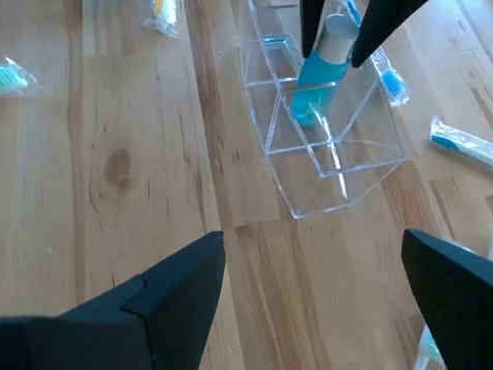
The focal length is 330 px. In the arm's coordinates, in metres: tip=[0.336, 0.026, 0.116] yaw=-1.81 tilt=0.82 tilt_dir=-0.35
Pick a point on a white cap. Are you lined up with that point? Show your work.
White cap: pixel (339, 34)
Where the gripper would land if it went straight down: (281, 294)
Offset right in the picture ≈ 0.024 m
Offset up in the picture ≈ 0.139 m
Picture right, in the arm's axes = (cos(yaw), sin(yaw)) = (cos(-1.81), sin(-1.81)) = (-0.237, -0.972)
Picture up, in the arm's axes = (-sin(yaw), cos(yaw)) = (0.972, -0.237)
Move = offset right × picture right + offset up × picture up = 0.024 × (-0.237, -0.972) + 0.139 × (0.972, -0.237) = (0.129, -0.056) m
New position = tip + move = (0.336, 0.026) + (0.129, -0.056) = (0.465, -0.030) m
Distance to move = √(0.129² + (-0.056)²) = 0.141 m
Lined up (within 0.02 m)? 0.141 ≥ 0.02, so no
